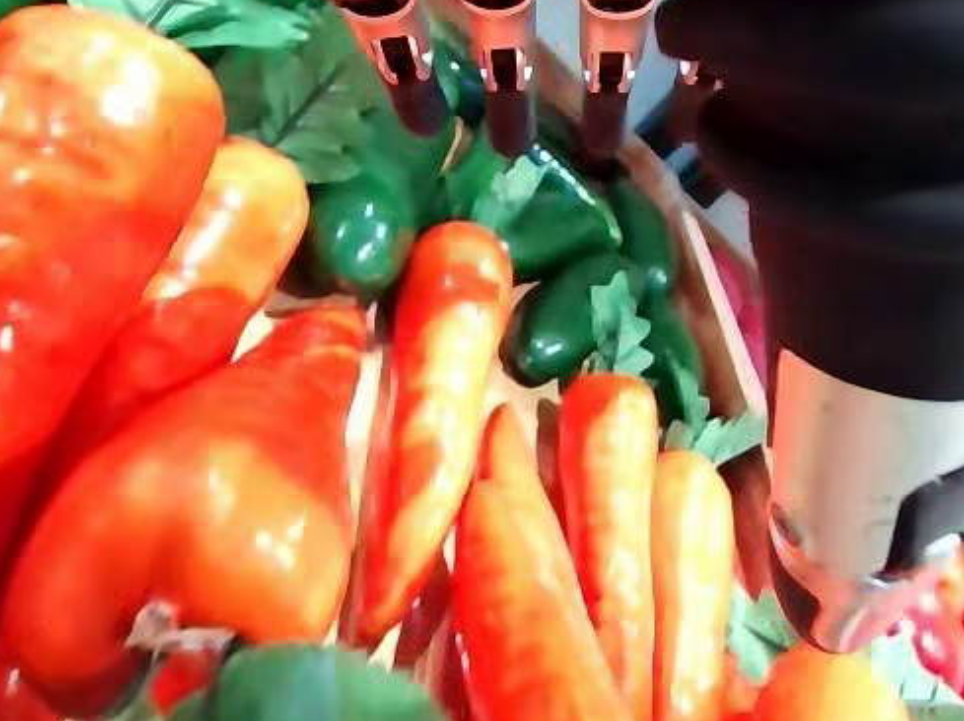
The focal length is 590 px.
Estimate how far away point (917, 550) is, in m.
0.082
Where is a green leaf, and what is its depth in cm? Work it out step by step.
Location: (290, 696)
Edges: (213, 695), (428, 695)
Apparent size = 428 − 213 = 215 px
True size ≈ 2.8 cm
Distance = focal length × true size / apparent size = 590 × 2.8 / 215 = 7.7 cm
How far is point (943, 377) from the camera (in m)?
0.066
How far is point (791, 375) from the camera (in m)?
0.077
